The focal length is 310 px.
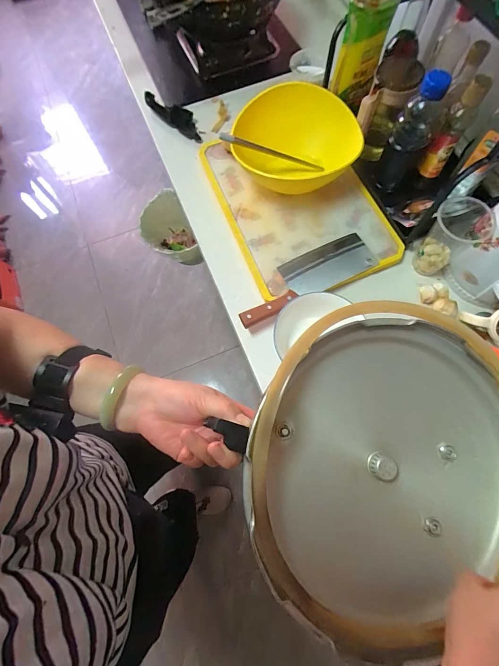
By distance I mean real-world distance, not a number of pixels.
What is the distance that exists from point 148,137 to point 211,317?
1.153 meters

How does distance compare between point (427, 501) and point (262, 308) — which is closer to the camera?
point (427, 501)

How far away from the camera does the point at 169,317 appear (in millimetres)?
1459

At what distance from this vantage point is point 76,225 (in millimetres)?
1616

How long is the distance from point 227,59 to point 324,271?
674mm

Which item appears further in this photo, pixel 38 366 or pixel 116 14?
pixel 116 14

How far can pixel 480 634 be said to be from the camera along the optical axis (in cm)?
22.8

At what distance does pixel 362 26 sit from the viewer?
535 mm

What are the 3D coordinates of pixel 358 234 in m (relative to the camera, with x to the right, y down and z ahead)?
(0.222, -0.201, 0.621)

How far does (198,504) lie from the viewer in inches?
44.79

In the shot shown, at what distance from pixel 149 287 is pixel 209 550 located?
3.658ft

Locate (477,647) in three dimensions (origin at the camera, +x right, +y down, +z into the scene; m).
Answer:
(0.165, 0.227, 0.223)

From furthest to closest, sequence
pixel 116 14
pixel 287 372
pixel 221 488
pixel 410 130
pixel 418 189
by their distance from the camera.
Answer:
pixel 221 488 → pixel 116 14 → pixel 418 189 → pixel 410 130 → pixel 287 372

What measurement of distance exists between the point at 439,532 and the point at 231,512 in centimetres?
100.3

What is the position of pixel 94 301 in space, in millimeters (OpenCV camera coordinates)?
(-748, -153, 1514)

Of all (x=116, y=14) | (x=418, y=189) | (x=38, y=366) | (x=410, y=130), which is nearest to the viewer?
(x=38, y=366)

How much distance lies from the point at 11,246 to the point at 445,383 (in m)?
1.889

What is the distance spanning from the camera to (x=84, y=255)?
154.0cm

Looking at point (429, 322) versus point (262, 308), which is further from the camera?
point (262, 308)

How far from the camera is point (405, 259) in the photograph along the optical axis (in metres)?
0.620

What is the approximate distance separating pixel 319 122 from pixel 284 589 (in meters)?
0.724

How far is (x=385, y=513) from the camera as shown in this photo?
347 millimetres

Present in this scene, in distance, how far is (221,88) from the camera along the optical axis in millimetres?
817
